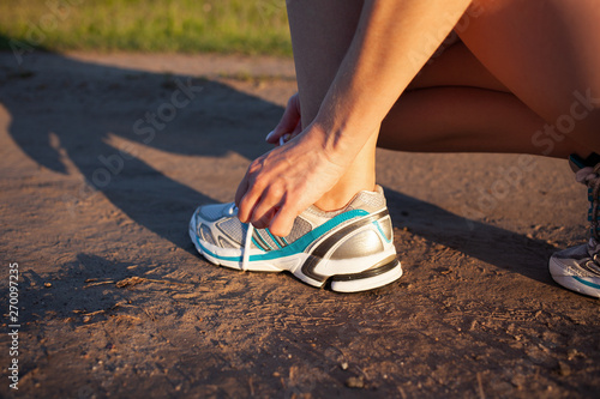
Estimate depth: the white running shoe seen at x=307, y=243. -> 98.0 centimeters
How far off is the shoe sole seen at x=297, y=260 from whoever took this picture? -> 99.3 centimeters
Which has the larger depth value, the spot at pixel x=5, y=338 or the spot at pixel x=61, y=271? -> the spot at pixel x=61, y=271
